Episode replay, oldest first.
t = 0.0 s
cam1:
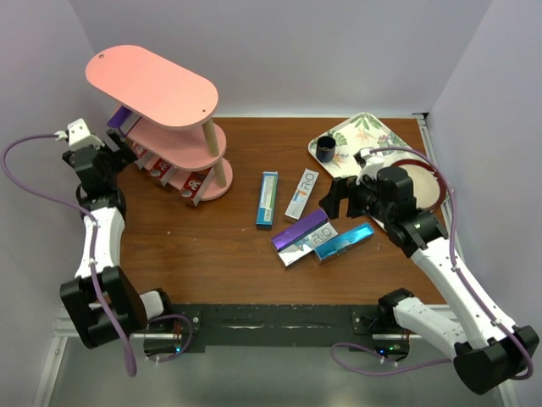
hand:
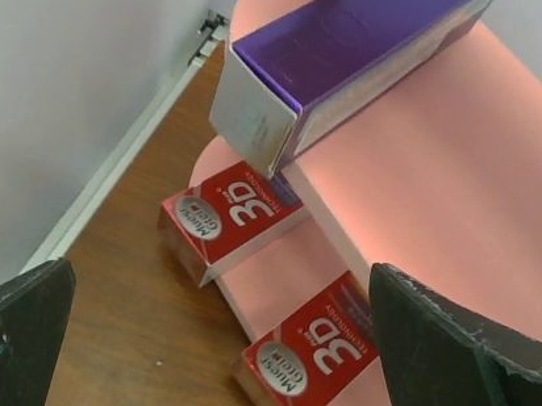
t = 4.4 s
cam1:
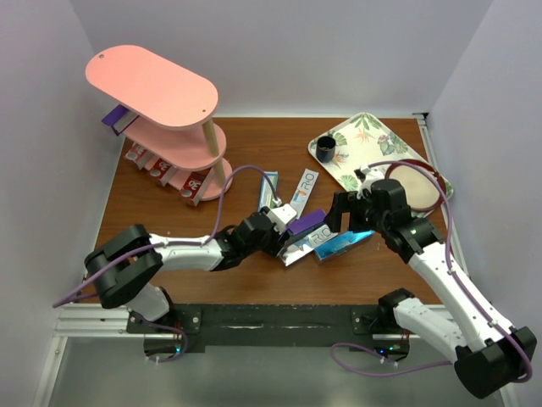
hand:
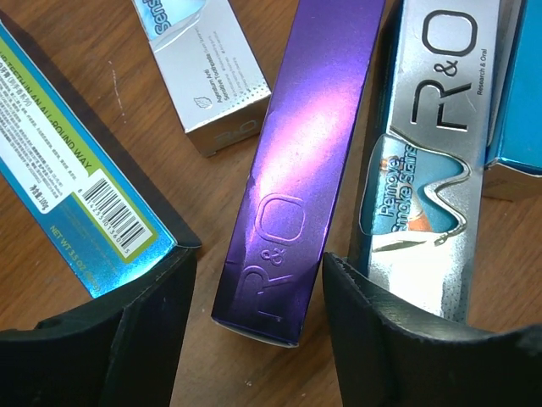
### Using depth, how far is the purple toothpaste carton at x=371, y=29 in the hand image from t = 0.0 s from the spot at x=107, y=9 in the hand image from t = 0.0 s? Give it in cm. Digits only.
20.3

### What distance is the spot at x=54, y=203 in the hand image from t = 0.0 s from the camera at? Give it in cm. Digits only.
40.0

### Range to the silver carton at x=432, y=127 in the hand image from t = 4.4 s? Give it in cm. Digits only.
15.4

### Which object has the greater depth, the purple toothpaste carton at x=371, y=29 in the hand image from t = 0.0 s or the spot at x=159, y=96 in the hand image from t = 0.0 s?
spot at x=159, y=96 in the hand image from t = 0.0 s

